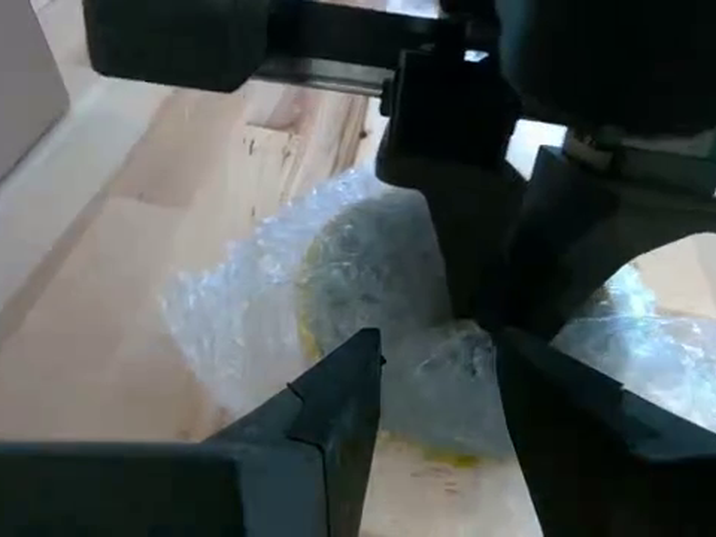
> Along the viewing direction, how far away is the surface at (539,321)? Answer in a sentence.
The camera sees the surface at (539,321) at a depth of 4.8 inches.
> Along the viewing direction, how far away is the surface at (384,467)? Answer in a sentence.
The camera sees the surface at (384,467) at a depth of 7.6 inches.
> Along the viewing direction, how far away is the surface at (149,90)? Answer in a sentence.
The camera sees the surface at (149,90) at a depth of 12.5 inches.
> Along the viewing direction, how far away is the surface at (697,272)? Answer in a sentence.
The camera sees the surface at (697,272) at a depth of 11.2 inches.
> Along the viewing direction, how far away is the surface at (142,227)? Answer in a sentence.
The camera sees the surface at (142,227) at a depth of 9.9 inches.
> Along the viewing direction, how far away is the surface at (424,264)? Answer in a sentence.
The camera sees the surface at (424,264) at a depth of 5.3 inches.
